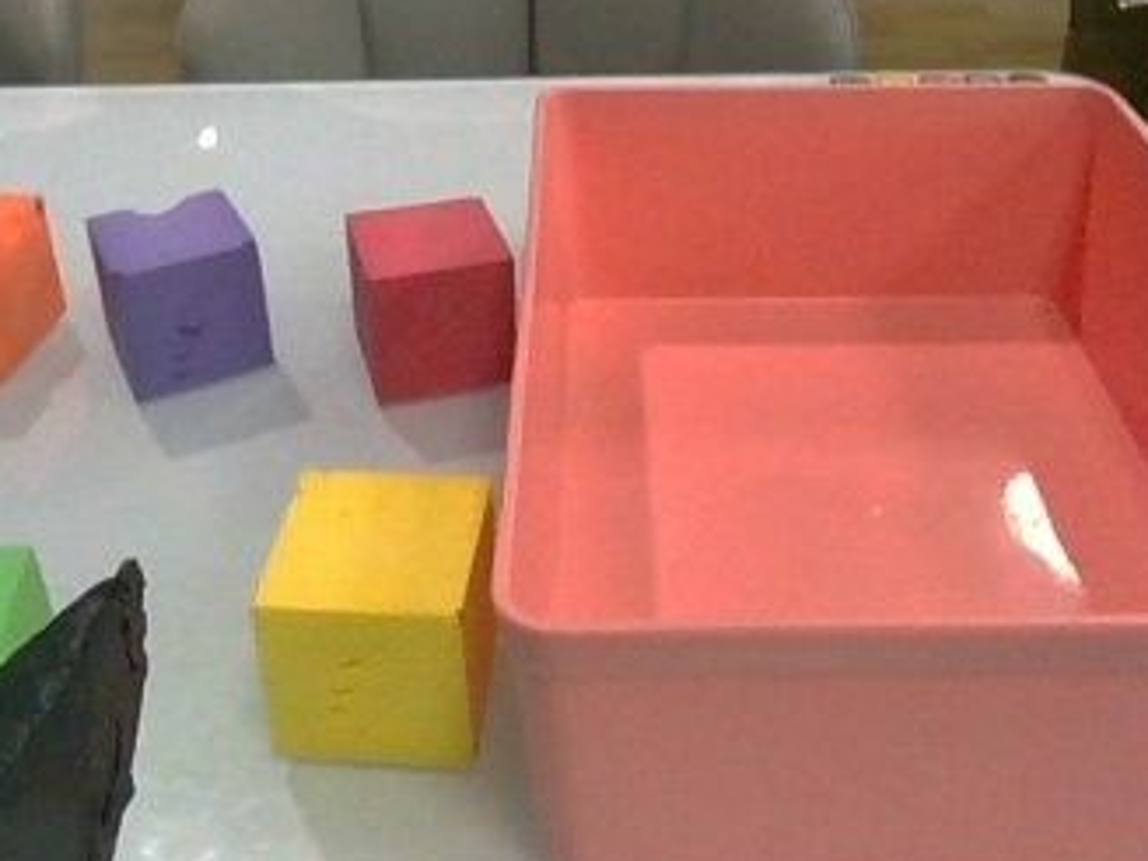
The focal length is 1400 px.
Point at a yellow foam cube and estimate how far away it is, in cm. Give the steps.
Pixel: (379, 614)
Edge pixels: (369, 763), (379, 472)
Size in pixels = √((379 - 369)² + (763 - 472)²) = 291 px
Real size ≈ 8.5 cm
Depth = focal length · real size / size in pixels = 1400 · 8.5 / 291 = 40.9 cm
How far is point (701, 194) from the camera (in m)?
0.615
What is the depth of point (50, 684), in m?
0.085
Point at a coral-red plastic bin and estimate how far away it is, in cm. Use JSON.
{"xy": [967, 439], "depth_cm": 54.8}
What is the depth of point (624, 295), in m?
0.640
